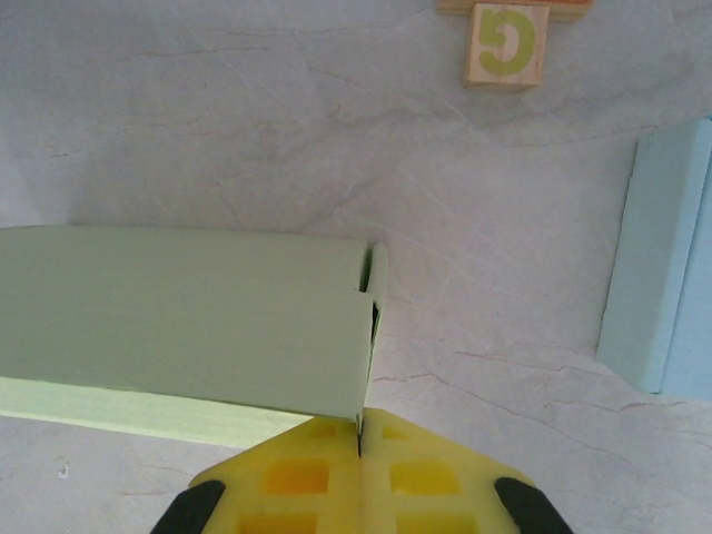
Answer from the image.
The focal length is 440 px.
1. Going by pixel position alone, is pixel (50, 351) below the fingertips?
No.
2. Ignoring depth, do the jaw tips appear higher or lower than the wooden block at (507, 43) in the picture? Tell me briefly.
In the picture, the jaw tips appear lower than the wooden block at (507, 43).
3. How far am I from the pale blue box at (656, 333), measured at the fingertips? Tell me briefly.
Close to 12.9 cm.
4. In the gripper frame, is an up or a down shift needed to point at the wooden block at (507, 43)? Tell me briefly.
Move the gripper up.
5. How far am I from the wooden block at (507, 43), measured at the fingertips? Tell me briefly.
Close to 16.2 cm.
